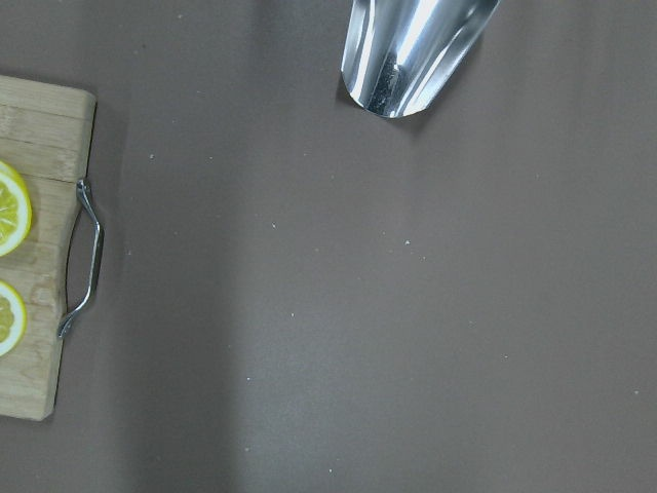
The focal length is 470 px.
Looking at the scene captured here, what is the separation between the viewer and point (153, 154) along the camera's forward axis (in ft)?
1.15

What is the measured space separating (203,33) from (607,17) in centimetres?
30.5

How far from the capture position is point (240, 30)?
13.70 inches

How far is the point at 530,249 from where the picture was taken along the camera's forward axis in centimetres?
37.1

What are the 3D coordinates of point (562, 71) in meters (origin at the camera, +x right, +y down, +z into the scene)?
(0.177, -0.133, 0.362)

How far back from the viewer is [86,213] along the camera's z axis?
1.146 ft

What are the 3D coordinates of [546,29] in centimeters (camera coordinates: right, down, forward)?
(16.5, -16.4, 35.9)

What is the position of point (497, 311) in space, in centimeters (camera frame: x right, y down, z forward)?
(13.2, 5.2, 37.3)

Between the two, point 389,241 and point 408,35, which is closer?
point 408,35

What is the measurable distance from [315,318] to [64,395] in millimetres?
199

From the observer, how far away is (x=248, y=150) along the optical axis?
0.35 metres

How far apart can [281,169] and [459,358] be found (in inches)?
7.94

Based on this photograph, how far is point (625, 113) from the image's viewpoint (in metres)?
0.37

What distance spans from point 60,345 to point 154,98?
0.642 ft

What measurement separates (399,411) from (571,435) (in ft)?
0.47

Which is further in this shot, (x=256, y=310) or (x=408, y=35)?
(x=256, y=310)

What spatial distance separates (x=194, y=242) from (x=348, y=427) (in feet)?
0.61

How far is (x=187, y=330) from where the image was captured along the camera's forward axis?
1.184 ft

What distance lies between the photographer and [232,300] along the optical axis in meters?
0.36

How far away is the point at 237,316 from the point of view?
36.2cm
